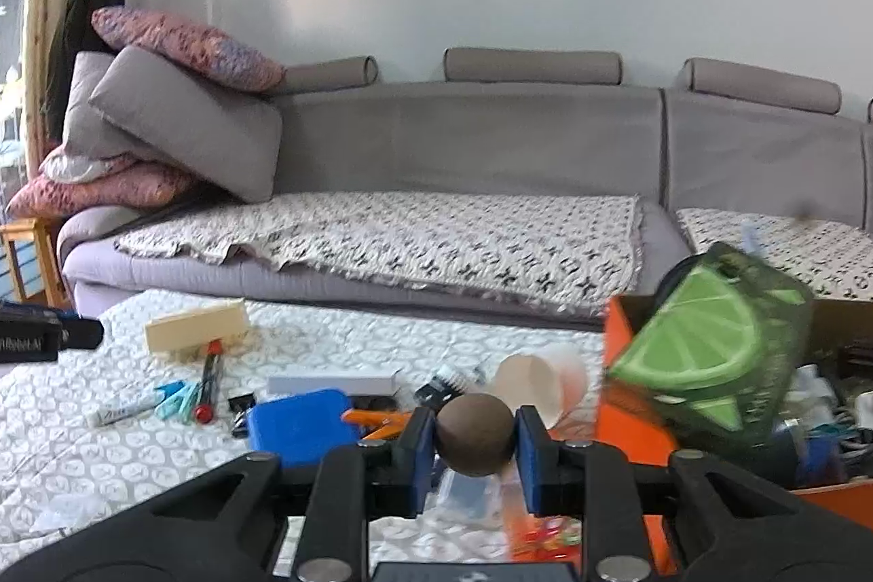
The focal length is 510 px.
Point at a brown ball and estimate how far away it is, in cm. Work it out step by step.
Pixel: (474, 434)
Endpoints: (436, 434), (513, 434)
Size in the image = 513 − 436 = 77 px
Actual size ≈ 1.6 cm
Distance = focal length × actual size ÷ size in the image = 510 × 1.6 ÷ 77 = 10.6 cm
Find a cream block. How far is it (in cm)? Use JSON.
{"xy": [198, 328], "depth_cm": 33.4}
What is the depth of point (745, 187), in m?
1.08
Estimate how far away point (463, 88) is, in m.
1.14
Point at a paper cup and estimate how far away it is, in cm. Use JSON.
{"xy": [537, 379], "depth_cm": 26.6}
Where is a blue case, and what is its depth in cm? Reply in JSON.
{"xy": [300, 426], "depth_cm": 23.4}
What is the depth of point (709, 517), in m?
0.06
